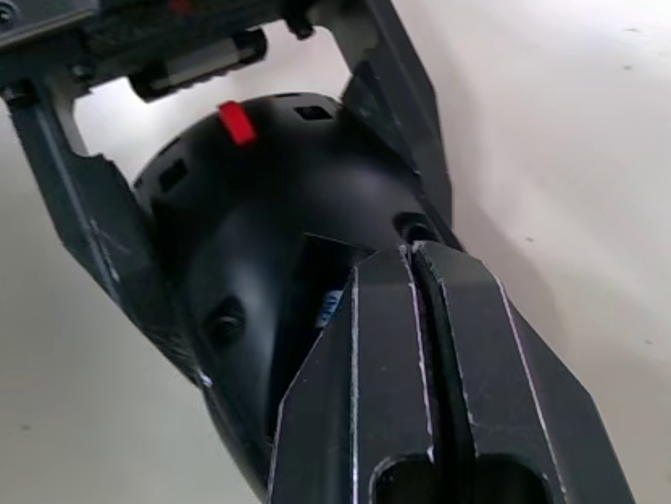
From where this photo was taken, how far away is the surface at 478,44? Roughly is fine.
Approximately 189 mm.
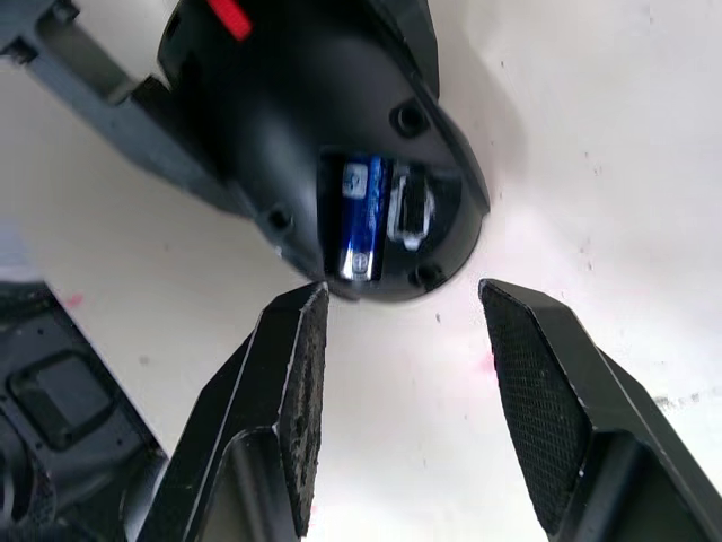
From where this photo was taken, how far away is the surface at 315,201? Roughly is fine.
Approximately 113 mm.
